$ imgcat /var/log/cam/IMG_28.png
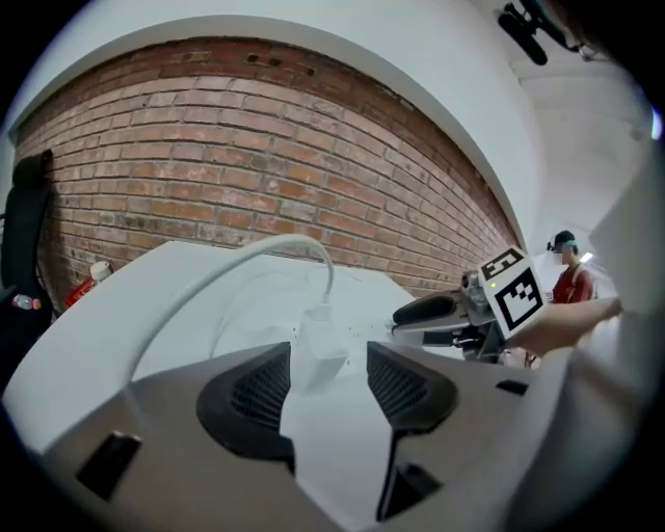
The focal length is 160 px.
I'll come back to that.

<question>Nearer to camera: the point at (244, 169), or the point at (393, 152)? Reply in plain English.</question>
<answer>The nearer one is the point at (244, 169).</answer>
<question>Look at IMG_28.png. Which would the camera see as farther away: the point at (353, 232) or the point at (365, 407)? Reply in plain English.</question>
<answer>The point at (353, 232) is the farther one.</answer>
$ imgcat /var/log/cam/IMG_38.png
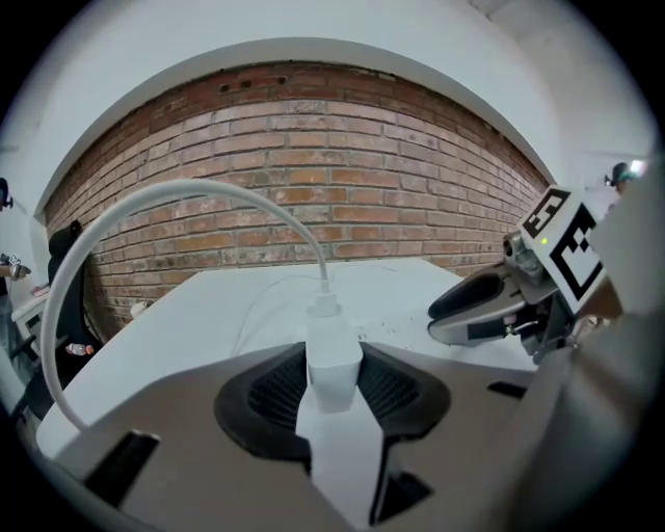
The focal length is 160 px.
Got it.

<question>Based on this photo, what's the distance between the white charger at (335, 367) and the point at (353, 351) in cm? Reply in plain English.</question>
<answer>Roughly 1.4 centimetres in a straight line.</answer>
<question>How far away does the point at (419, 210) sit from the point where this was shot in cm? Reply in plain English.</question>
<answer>Depth: 51.8 centimetres.</answer>
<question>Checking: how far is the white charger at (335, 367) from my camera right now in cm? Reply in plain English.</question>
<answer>Its depth is about 7.4 centimetres.</answer>
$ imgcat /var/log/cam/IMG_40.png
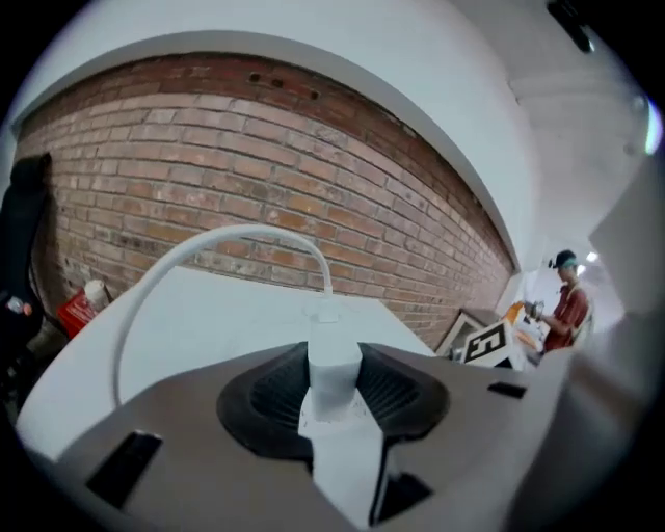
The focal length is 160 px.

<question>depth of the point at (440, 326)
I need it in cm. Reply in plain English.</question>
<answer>It's 102.0 centimetres away.</answer>
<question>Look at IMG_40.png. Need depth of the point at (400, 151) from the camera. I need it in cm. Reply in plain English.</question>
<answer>Estimated at 48.3 centimetres.</answer>
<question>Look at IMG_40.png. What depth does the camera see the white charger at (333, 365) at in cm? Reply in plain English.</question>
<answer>Roughly 7.2 centimetres from the viewpoint.</answer>
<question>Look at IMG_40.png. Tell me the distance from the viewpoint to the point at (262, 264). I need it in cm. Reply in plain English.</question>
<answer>About 47.1 centimetres from the camera.</answer>
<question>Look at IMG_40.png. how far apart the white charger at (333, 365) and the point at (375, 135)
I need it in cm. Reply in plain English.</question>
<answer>Estimated: 63.9 centimetres.</answer>
